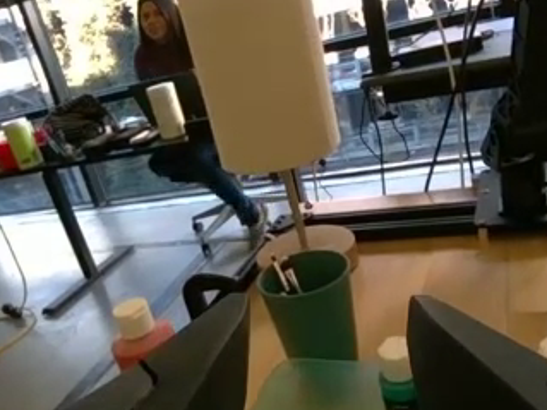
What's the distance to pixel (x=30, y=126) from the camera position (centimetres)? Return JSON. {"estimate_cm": 246.8}
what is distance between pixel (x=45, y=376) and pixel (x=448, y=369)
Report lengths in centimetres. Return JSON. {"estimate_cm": 254.2}
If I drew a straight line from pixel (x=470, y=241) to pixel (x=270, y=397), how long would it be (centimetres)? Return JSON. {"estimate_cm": 40.7}
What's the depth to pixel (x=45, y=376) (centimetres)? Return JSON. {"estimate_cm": 231.8}
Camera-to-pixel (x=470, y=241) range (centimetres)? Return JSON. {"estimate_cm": 73.7}
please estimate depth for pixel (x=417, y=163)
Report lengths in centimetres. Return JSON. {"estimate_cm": 319.4}
